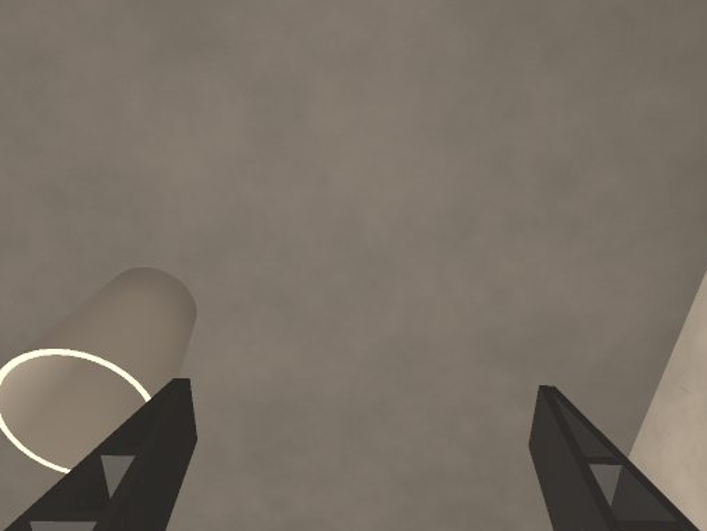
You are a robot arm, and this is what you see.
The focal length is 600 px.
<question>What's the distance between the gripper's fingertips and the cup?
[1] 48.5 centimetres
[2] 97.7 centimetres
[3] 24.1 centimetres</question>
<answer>3</answer>
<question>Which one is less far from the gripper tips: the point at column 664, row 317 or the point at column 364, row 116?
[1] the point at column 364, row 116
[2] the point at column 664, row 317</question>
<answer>1</answer>
